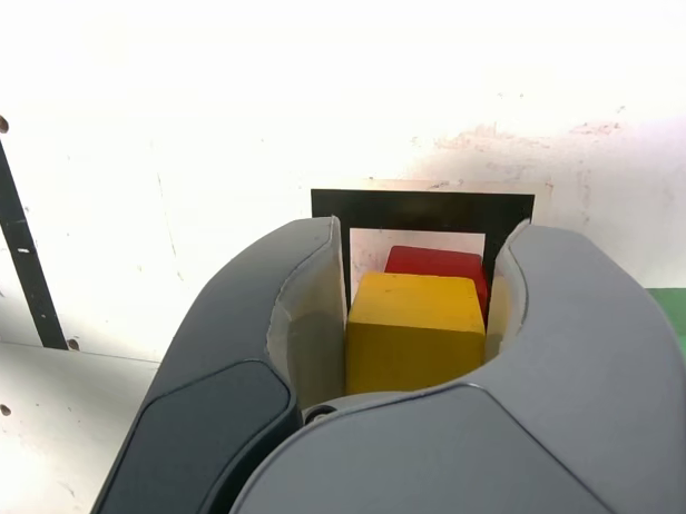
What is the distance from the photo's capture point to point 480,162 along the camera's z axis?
7.19 inches

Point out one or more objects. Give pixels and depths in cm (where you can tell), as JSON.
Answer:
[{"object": "narrow black strip", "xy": [16, 250], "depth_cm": 25.5}, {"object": "yellow cube", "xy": [417, 327]}, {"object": "green cube", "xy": [677, 310], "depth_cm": 16.9}, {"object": "red cube", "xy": [435, 263], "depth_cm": 19.1}]

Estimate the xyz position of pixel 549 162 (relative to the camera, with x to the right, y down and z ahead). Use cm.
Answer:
(8.4, -3.8, 17.7)

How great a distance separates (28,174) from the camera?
23.3 centimetres

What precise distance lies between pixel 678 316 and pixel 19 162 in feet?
1.045

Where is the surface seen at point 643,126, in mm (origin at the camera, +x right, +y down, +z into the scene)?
(114, -50, 166)

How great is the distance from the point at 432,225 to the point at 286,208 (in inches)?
2.71

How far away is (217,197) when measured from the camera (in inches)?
8.42

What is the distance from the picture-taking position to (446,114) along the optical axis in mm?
178

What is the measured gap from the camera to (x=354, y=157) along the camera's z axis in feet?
0.632

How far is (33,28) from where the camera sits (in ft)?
0.663

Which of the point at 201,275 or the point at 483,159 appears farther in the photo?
the point at 201,275

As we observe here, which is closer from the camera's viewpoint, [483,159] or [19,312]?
[483,159]

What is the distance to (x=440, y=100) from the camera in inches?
6.97

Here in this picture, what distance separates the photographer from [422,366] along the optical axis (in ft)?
0.407

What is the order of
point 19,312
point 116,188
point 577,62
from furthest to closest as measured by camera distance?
point 19,312, point 116,188, point 577,62

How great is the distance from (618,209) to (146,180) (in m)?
0.217

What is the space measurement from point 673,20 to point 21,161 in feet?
0.984
